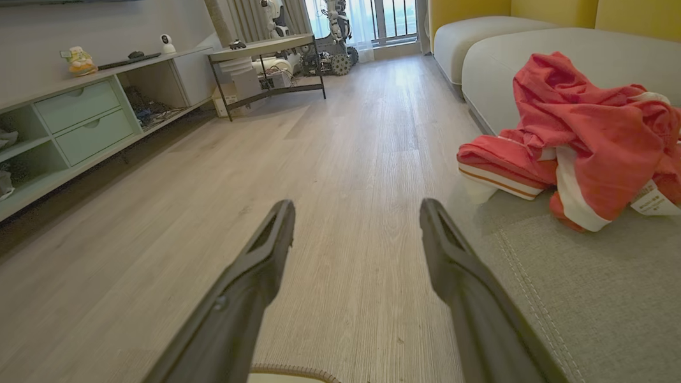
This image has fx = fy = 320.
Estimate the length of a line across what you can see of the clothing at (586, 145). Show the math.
Physical size: about 14.6 cm
Opposite edges: (557, 218), (610, 88)
Apparent size = sqrt((610 - 557)^2 + (218 - 88)^2) = 140 px
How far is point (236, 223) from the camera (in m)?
1.082
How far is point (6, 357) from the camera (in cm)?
71.7
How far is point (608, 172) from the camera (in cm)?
27.1
